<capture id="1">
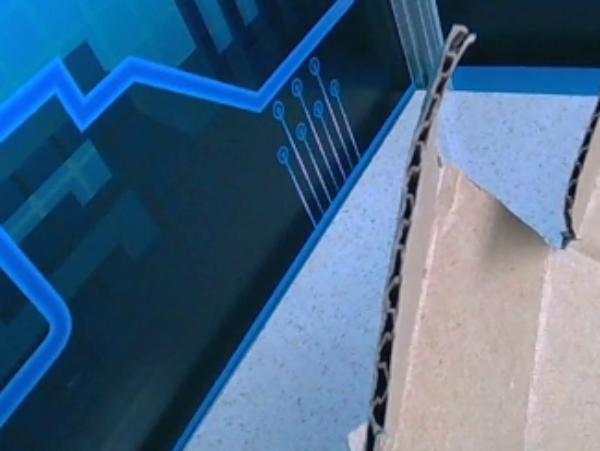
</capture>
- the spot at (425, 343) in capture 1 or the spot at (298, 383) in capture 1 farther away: the spot at (298, 383) in capture 1
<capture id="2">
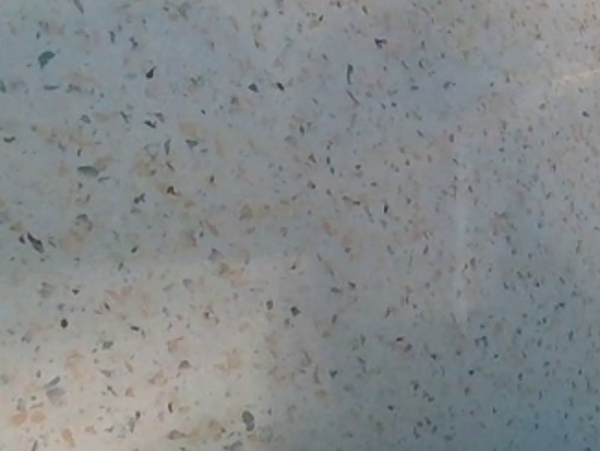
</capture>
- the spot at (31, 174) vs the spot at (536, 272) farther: the spot at (536, 272)
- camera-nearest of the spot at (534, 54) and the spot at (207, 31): the spot at (207, 31)
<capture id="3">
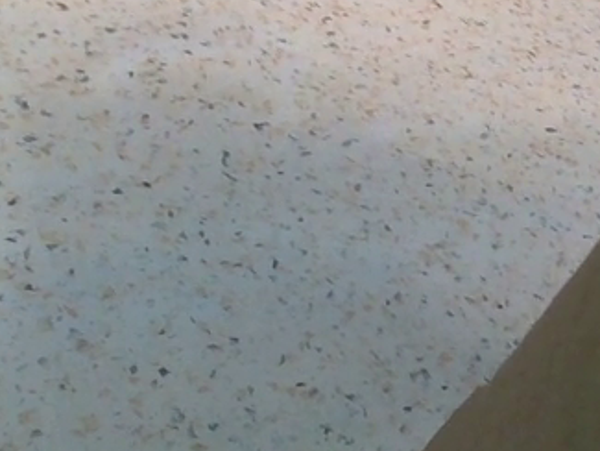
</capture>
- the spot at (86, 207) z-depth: 21.2 cm
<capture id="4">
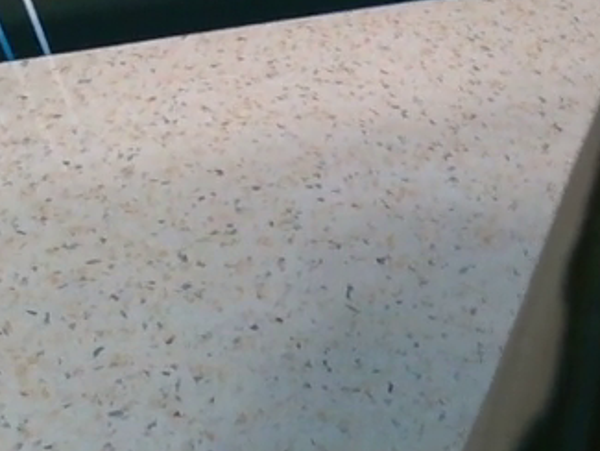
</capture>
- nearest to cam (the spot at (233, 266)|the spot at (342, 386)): the spot at (342, 386)
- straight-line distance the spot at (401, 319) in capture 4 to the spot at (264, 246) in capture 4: 5.9 cm
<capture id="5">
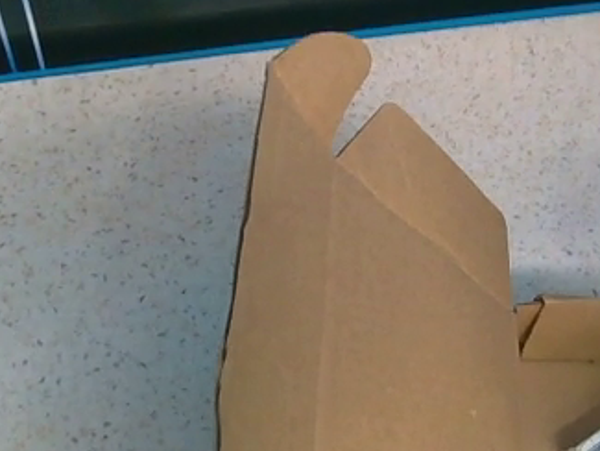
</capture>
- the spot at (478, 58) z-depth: 56.5 cm
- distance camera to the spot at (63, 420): 37.5 cm
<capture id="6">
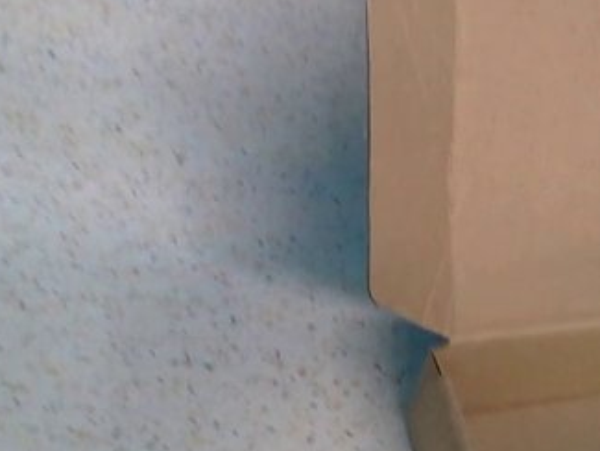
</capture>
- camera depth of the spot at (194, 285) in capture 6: 33.8 cm
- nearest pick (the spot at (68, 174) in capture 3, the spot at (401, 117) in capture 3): the spot at (68, 174) in capture 3
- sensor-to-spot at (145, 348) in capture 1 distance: 57.5 cm
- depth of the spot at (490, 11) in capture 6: 27.2 cm
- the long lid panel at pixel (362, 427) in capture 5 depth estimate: 24.8 cm
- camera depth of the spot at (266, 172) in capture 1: 68.1 cm
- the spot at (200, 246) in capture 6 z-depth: 35.1 cm
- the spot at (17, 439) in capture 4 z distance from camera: 22.3 cm
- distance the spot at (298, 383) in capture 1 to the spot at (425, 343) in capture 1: 48.5 cm
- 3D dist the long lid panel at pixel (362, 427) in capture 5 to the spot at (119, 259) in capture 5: 22.9 cm
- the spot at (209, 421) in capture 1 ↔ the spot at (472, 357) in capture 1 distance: 49.3 cm
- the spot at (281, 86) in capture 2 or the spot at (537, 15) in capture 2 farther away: the spot at (537, 15) in capture 2
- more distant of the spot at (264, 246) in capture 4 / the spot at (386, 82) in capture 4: the spot at (386, 82) in capture 4
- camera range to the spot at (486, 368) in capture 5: 33.5 cm
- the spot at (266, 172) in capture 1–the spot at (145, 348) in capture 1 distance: 20.2 cm
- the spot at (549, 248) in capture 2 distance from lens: 25.0 cm
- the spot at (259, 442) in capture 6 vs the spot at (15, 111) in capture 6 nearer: the spot at (259, 442) in capture 6
